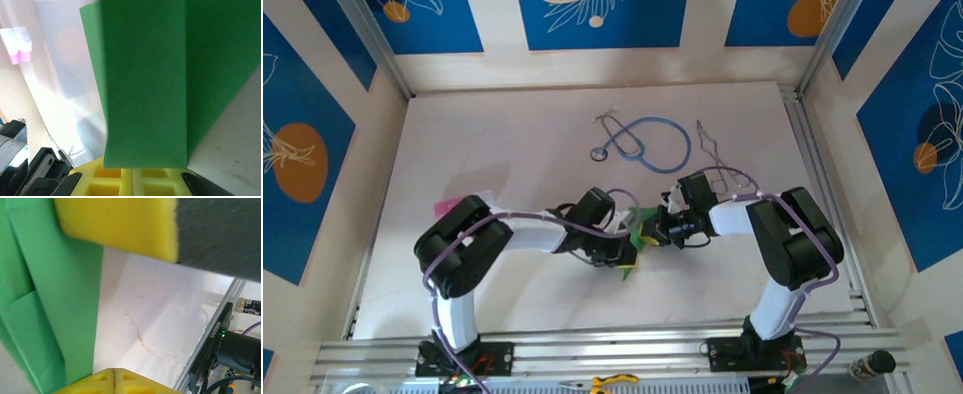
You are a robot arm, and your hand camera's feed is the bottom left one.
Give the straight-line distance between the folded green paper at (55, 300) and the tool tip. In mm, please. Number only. 51
